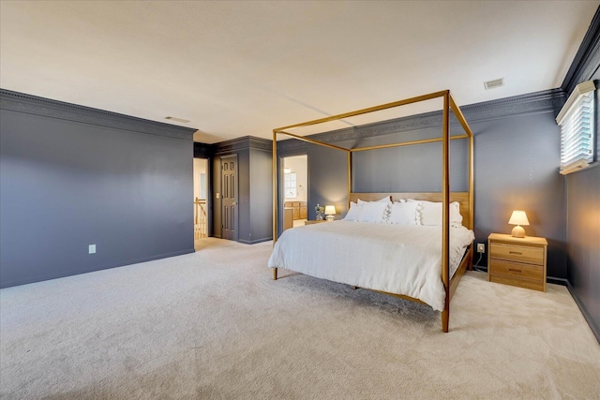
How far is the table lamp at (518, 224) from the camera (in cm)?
335.9
